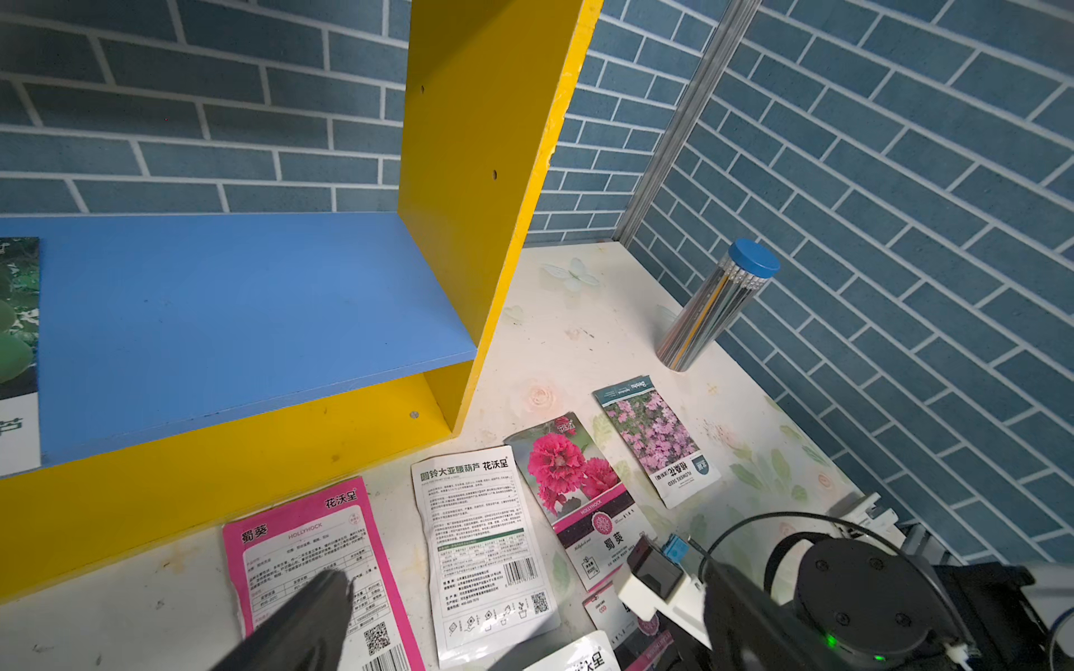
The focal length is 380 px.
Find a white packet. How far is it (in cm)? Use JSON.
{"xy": [490, 590], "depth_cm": 34.4}
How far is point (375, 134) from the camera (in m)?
0.49
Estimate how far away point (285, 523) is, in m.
0.32
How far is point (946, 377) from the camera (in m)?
0.54
